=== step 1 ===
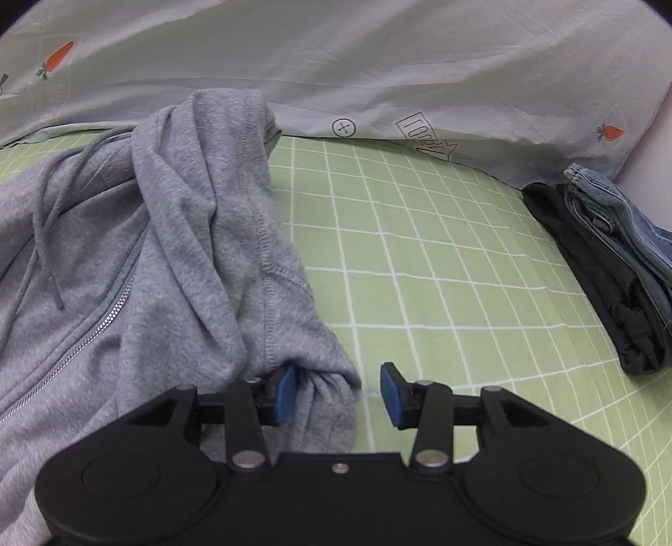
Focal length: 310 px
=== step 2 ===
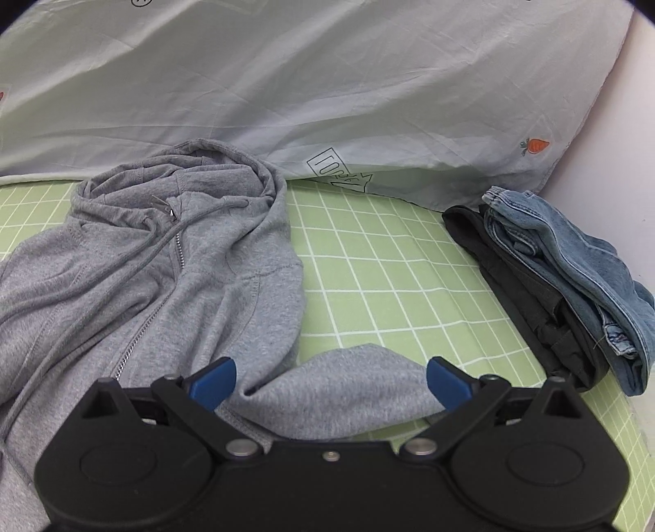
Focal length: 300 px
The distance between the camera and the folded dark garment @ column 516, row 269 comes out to 32.2 cm.
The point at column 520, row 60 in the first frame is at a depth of 26.6 cm.
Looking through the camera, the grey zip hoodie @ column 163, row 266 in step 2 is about 20.6 cm away.
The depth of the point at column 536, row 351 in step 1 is 22.1 cm.
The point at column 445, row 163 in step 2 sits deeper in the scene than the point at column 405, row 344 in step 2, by 13.2 cm.
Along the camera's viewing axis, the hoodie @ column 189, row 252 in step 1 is 11.6 cm out.
